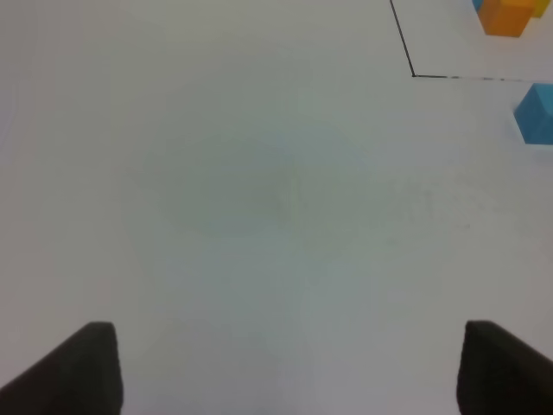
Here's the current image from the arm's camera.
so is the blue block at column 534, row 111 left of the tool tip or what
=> no
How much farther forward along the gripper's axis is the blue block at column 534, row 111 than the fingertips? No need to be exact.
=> 14 in
